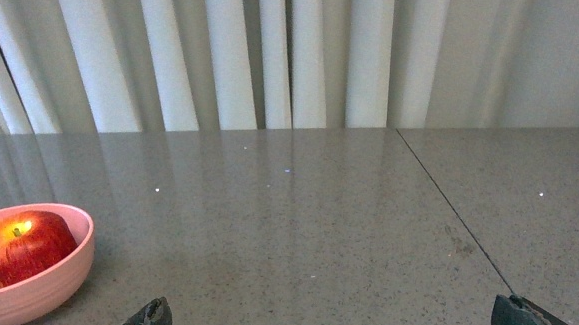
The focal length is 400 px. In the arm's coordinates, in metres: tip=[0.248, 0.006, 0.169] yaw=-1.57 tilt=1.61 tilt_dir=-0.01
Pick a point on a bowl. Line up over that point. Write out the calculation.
Bowl: at (37, 286)
Going straight down, the gripper lands: below the image
Offset right in the image ≈ -0.181 m
Offset up in the image ≈ 0.137 m
Image right, in the arm's axes = (cos(yaw), sin(yaw)) = (cos(-1.57), sin(-1.57)) = (0.001, -1.000)
Image up, in the arm's axes = (-sin(yaw), cos(yaw)) = (1.000, 0.001)
Move = offset right × image right + offset up × image up = -0.181 × (0.001, -1.000) + 0.137 × (1.000, 0.001) = (0.137, 0.181) m
New position = tip + move = (0.248, 0.006) + (0.137, 0.181) = (0.385, 0.187) m
Length of the move = √(0.137² + 0.181²) = 0.227 m
Lined up to begin with (within 0.02 m)? 0.227 ≥ 0.02, so no
